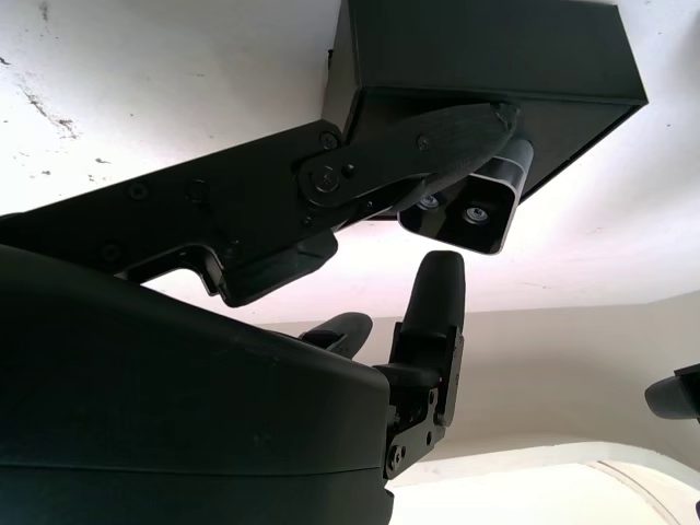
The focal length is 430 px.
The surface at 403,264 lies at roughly 43.3 centimeters from the camera.
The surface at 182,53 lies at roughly 14.3 centimeters from the camera.
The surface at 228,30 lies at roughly 13.6 centimeters from the camera.
